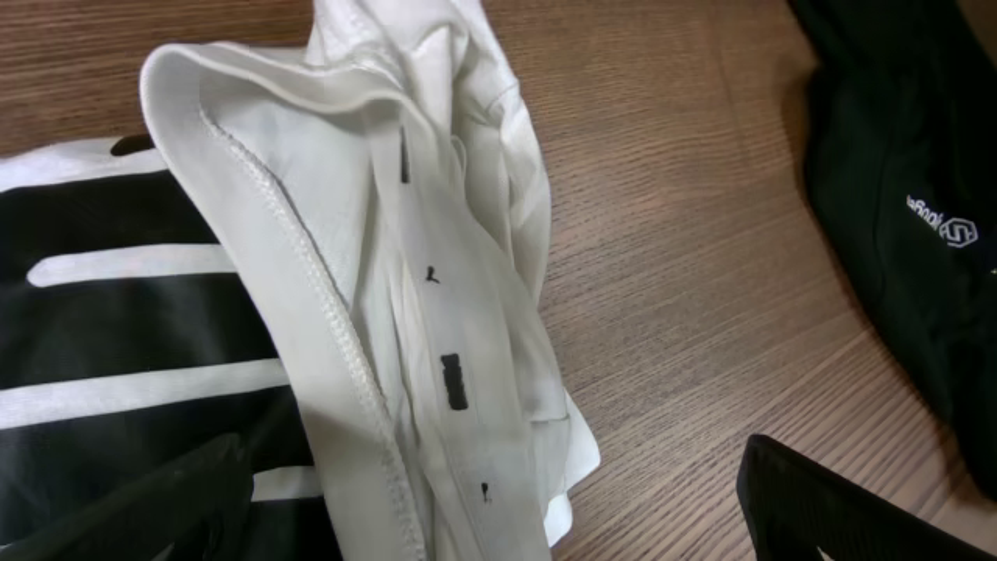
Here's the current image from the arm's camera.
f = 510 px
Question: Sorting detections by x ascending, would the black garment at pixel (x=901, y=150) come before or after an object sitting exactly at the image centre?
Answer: after

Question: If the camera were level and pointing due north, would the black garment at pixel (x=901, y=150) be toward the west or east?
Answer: east

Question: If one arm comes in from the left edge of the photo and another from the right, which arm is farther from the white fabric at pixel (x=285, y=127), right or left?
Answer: right

